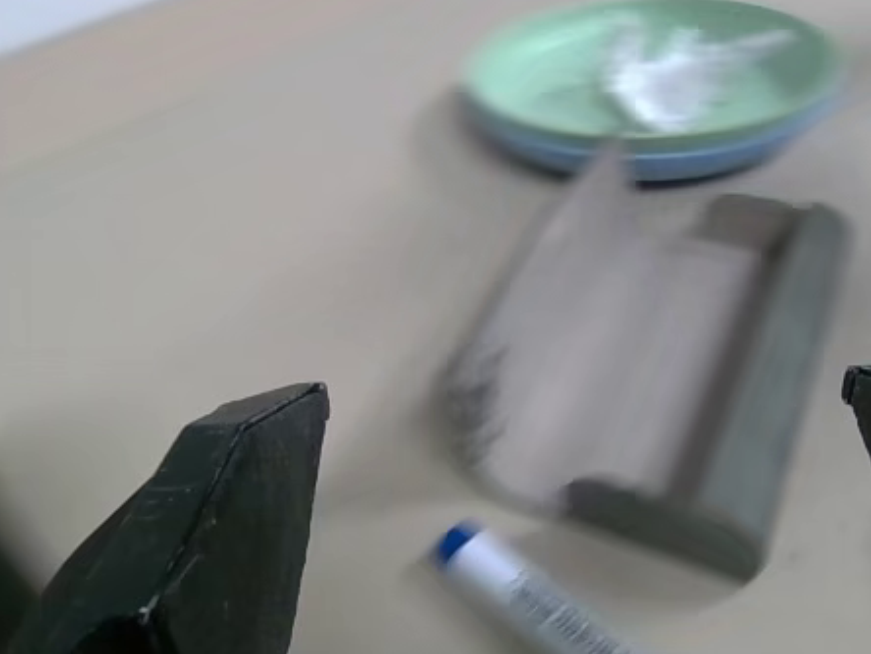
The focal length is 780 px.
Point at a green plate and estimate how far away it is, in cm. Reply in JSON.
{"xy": [534, 75], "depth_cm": 38.6}
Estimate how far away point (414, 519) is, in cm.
21.1
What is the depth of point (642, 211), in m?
0.304
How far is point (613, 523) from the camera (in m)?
0.197
